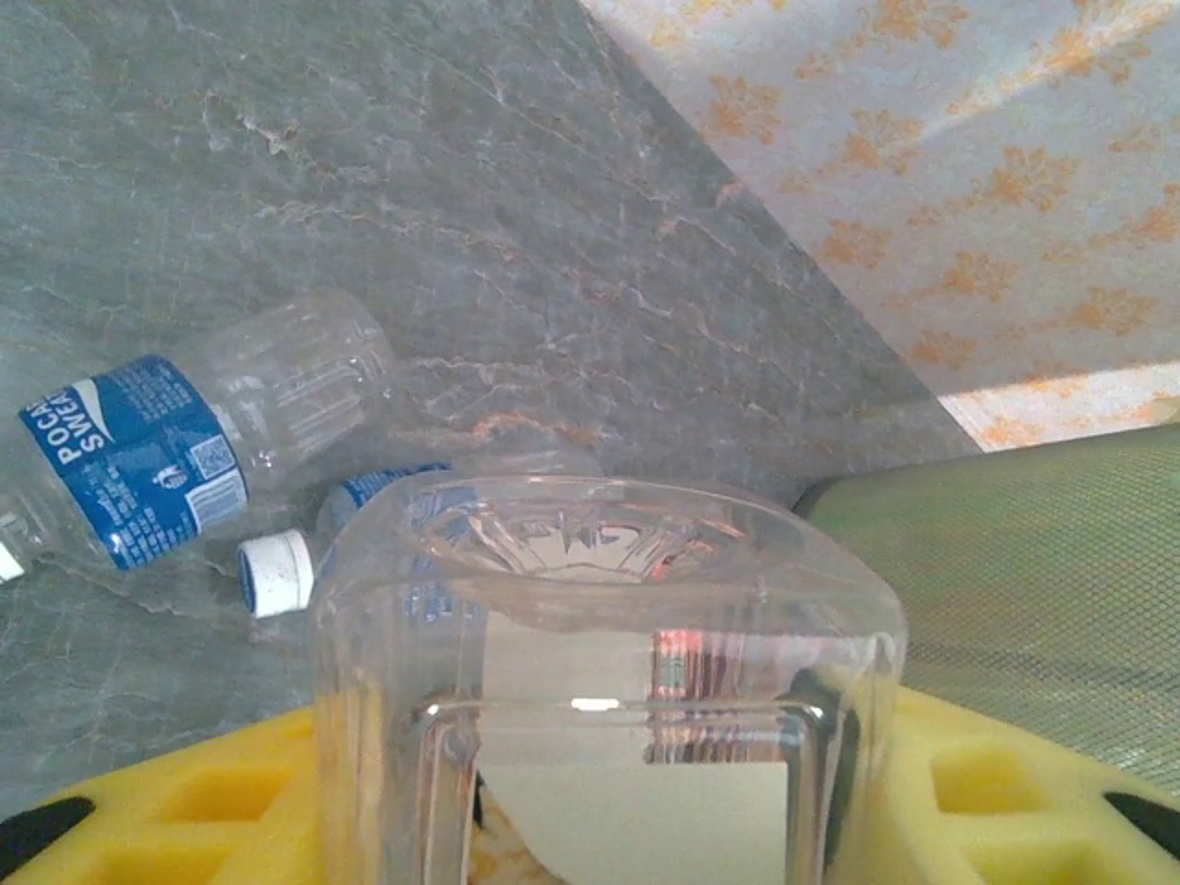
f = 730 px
1. Can you tell me which is farther away, the white cap located at x=277, y=572 or the bottle located at x=150, y=452? Tell me briefly.
The white cap is more distant.
2. I need the width of the white cap located at x=277, y=572. Tell me briefly.
I'd estimate 2.6 centimeters.
3. Give an estimate of the distance between the white cap located at x=277, y=572 and the bottle located at x=150, y=452. Tell me briefly.
About 6.3 centimeters, straight-line.
